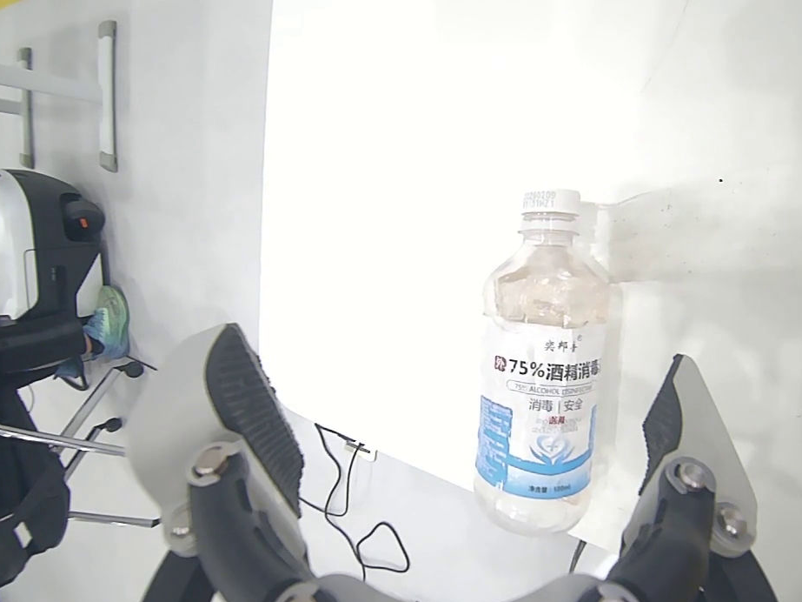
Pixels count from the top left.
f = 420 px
[request] how far away is the label at (541, 373) from the camera in this shot
[reply] 7.9 inches.
[request] Please check if the bottle at (545, 300)'s width goes beyond 4 inches.
[reply] No.
[request] how far away is the white cap at (537, 201) from the camera in this shot
[reply] 7.8 inches.
[request] To pick up the label at (541, 373), how wide is it across?
[reply] 2.3 inches.
[request] In the real world, how long is the bottle at (545, 300)?
[reply] 6.9 inches.
[request] What would the label at (541, 373) measure tip to tip?
[reply] 3.5 inches.
